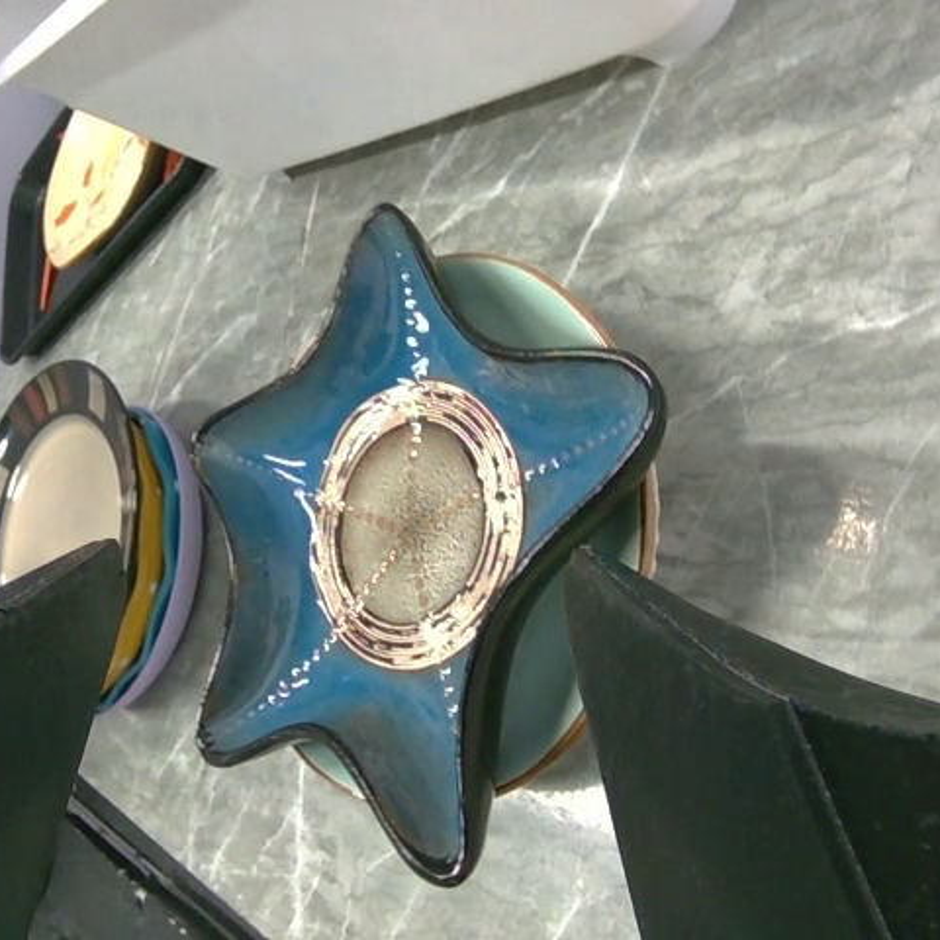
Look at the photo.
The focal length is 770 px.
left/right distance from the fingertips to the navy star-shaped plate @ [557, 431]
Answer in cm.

6.3 cm to the right

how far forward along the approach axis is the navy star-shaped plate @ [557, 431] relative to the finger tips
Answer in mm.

76 mm

